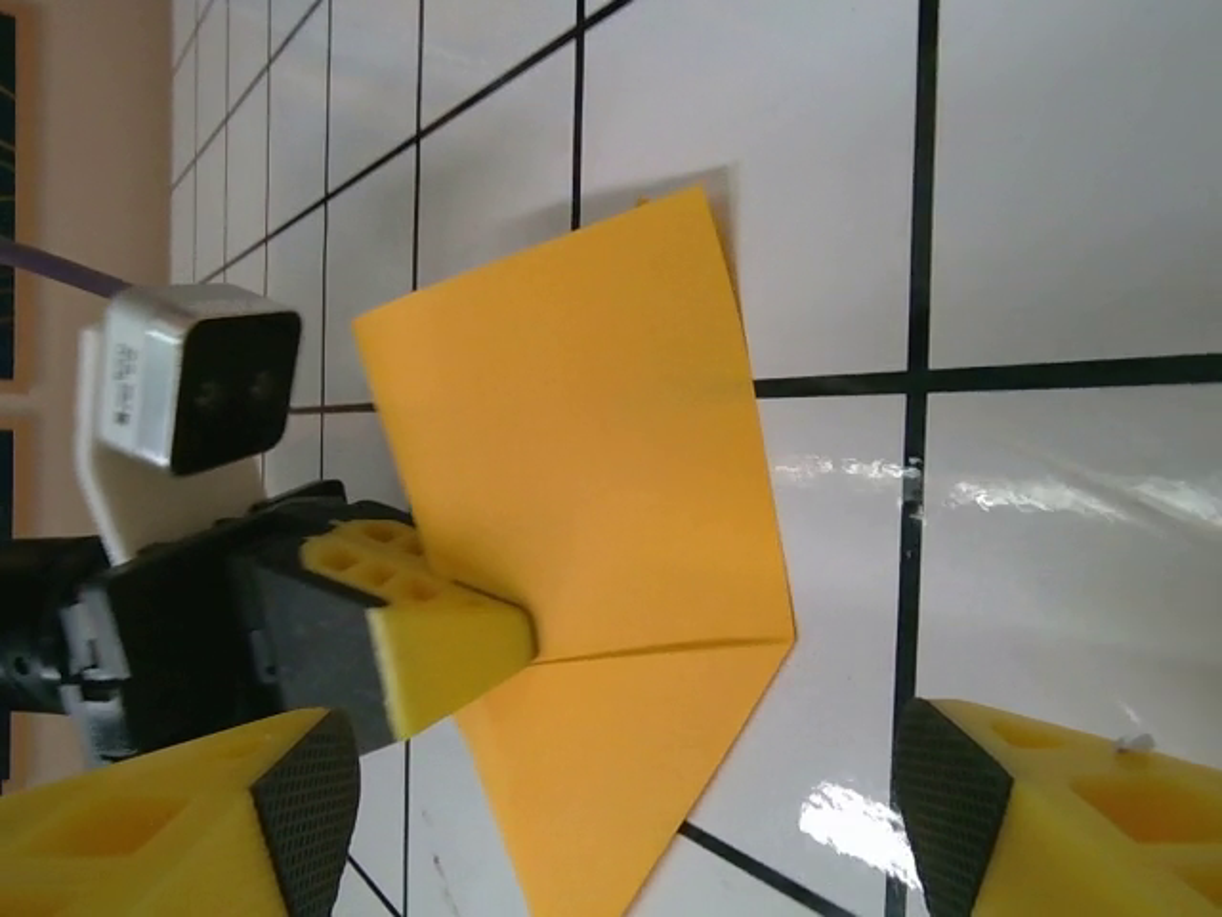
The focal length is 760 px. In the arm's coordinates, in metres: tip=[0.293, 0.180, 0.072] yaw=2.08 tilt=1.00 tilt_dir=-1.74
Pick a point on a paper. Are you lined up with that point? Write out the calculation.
Paper: pixel (573, 478)
Where the gripper would land if lowered vertically: (899, 678)
Gap right in the picture ≈ -0.068 m
Gap up in the picture ≈ 0.039 m
Picture right, in the arm's axes = (cos(yaw), sin(yaw)) = (cos(2.08), sin(2.08)) = (-0.487, 0.873)
Picture up, in the arm's axes = (-sin(yaw), cos(yaw)) = (-0.873, -0.487)
Move = gap right × picture right + gap up × picture up = -0.068 × (-0.487, 0.873) + 0.039 × (-0.873, -0.487) = (-0.001, -0.078) m
Goal = tip + move = (0.293, 0.180) + (-0.001, -0.078) = (0.292, 0.102) m
Distance to move = √((-0.001)² + (-0.078)²) = 0.078 m
Lined up (within 0.02 m)? 0.078 ≥ 0.02, so no
